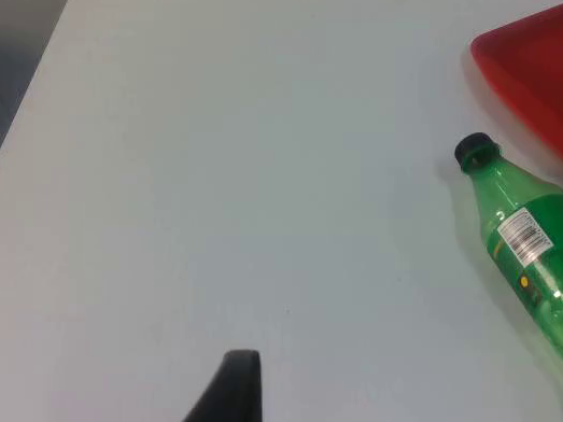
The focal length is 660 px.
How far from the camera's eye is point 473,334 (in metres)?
0.434

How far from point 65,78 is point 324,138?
10.55 inches

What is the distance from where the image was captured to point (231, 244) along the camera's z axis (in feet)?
1.628

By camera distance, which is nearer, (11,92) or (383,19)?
(383,19)

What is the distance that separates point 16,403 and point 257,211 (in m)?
0.214

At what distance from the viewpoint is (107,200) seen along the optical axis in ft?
1.755

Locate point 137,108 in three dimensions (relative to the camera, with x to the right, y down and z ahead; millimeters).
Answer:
(-132, -94, 606)

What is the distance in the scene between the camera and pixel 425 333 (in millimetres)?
437

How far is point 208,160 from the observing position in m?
0.555

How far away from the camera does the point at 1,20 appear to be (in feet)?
2.730

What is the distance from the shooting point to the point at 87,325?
460 millimetres

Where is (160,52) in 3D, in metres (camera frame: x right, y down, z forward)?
(-0.120, -0.158, 0.658)

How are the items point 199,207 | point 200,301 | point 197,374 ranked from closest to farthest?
point 197,374 < point 200,301 < point 199,207

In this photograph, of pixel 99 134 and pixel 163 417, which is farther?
pixel 99 134

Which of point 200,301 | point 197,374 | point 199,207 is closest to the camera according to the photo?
point 197,374

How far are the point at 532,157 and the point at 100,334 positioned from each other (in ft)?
1.165

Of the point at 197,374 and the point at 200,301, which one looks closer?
the point at 197,374

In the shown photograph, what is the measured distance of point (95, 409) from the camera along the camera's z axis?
1.377 feet

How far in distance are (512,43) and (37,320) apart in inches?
18.58

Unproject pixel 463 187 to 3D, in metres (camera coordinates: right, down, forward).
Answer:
(0.141, -0.018, 0.514)

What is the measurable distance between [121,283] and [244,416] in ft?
1.334

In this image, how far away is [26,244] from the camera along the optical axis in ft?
1.676

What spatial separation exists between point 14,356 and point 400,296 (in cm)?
26.6
